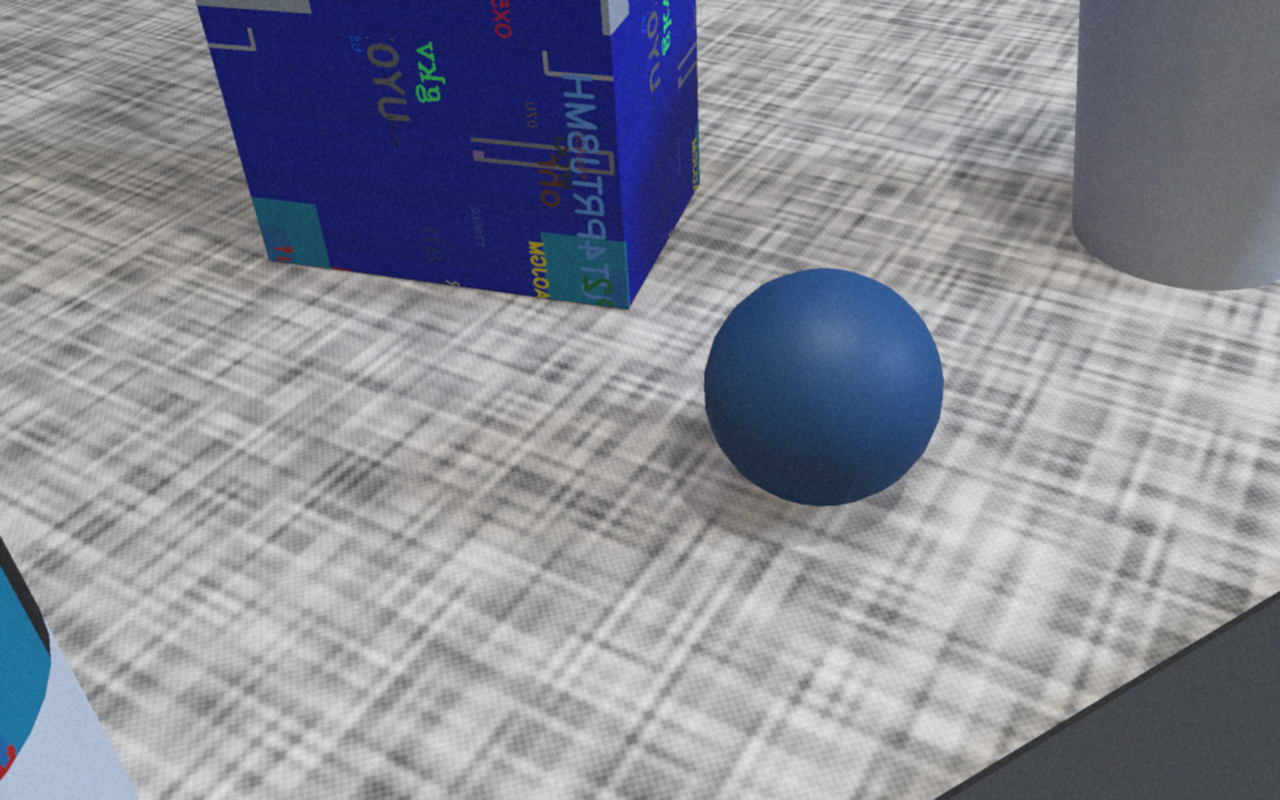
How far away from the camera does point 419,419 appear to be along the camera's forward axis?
24.9 cm

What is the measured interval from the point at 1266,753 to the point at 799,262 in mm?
158

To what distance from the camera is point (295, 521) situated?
226 millimetres

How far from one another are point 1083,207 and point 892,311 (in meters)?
0.107

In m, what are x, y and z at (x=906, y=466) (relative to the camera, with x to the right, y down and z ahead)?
(0.046, 0.012, 0.207)

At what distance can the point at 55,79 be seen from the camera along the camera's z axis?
403 mm

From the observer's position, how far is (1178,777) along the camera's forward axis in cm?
16.1

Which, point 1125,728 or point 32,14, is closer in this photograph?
point 1125,728

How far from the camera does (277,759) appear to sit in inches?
7.26

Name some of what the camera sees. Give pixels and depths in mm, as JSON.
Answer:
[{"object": "ball", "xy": [823, 387], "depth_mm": 195}]

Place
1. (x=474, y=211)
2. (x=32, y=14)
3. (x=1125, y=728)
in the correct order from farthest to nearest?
(x=32, y=14), (x=474, y=211), (x=1125, y=728)

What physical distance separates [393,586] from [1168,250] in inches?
7.24

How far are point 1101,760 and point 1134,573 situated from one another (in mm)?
51

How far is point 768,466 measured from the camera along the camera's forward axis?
0.667 ft

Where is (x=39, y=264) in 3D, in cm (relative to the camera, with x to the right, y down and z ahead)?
(-15.4, -3.5, 30.7)

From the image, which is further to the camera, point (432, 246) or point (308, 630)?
point (432, 246)

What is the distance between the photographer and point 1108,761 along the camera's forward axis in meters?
0.163

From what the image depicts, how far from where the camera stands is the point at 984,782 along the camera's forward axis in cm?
16.2
